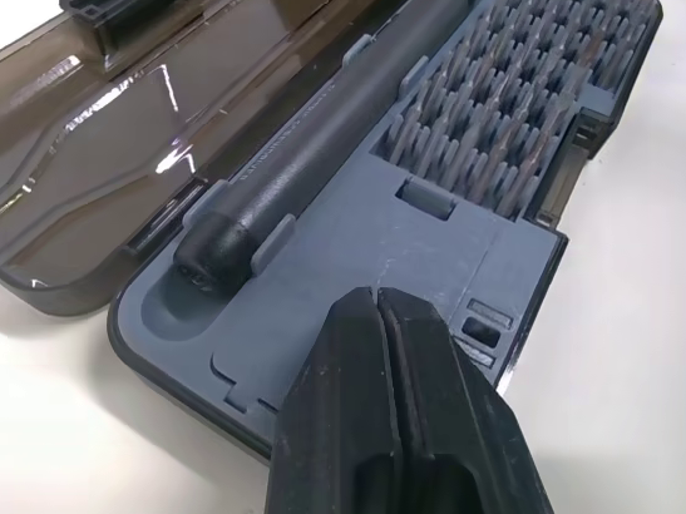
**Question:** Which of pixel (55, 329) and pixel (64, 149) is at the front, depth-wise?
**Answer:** pixel (55, 329)

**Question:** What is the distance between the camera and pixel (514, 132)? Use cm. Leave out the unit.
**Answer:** 13.2

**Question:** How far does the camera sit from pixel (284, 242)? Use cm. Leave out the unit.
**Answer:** 10.8

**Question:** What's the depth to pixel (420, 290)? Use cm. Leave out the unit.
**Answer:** 10.7

